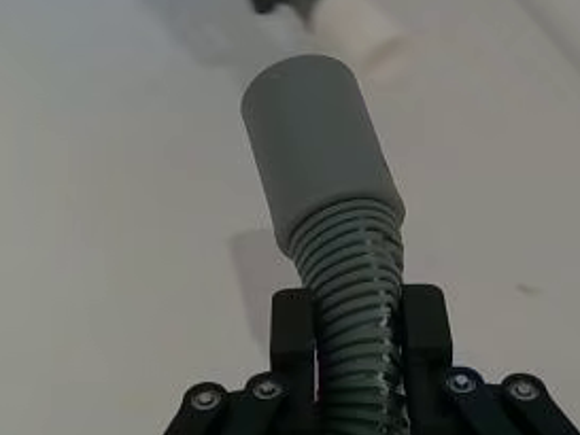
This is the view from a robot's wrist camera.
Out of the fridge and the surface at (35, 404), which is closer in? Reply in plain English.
I can't spot any fridge.
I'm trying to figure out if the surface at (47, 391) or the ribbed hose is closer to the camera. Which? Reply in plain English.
The ribbed hose is nearer the lens.
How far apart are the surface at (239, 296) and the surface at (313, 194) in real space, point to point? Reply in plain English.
Looks like 13 cm.
